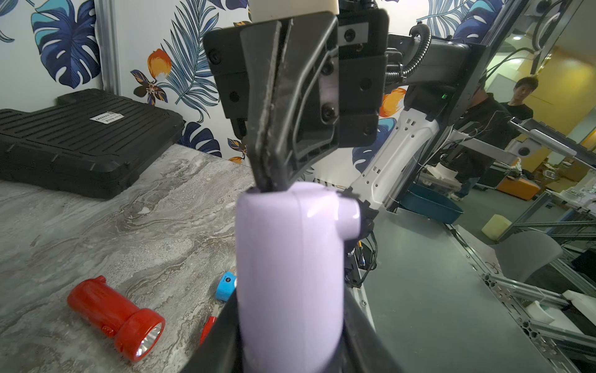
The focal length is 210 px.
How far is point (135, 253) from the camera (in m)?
0.355
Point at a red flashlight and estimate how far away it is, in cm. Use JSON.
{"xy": [133, 325], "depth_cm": 24.9}
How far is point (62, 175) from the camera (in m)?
0.380
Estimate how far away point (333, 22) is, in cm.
9.7
